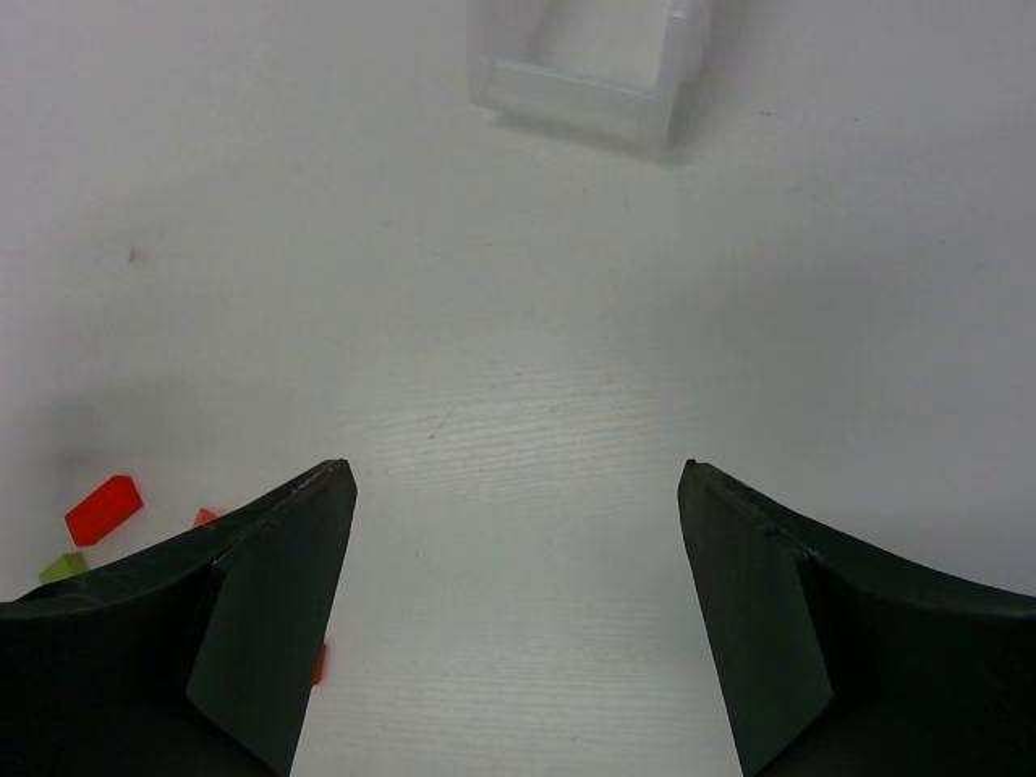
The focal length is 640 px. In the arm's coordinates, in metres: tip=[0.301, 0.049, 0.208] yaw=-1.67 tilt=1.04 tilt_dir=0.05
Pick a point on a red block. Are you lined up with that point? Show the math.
Red block: pixel (117, 501)
Spot straight below the gripper: (616, 485)
Offset right in the picture ≈ -0.328 m
Offset up in the picture ≈ -0.009 m
Picture right, in the arm's axes = (cos(yaw), sin(yaw)) = (cos(-1.67), sin(-1.67)) = (-0.099, -0.995)
Picture up, in the arm's axes = (-sin(yaw), cos(yaw)) = (0.995, -0.099)
Move = offset right · picture right + offset up · picture up = -0.328 · (-0.099, -0.995) + (-0.009) · (0.995, -0.099) = (0.024, 0.327) m
New position = tip + move = (0.301, 0.049) + (0.024, 0.327) = (0.325, 0.376) m
Length of the move = √(0.024² + 0.327²) = 0.328 m
Lined up (within 0.02 m)? 0.328 ≥ 0.02, so no
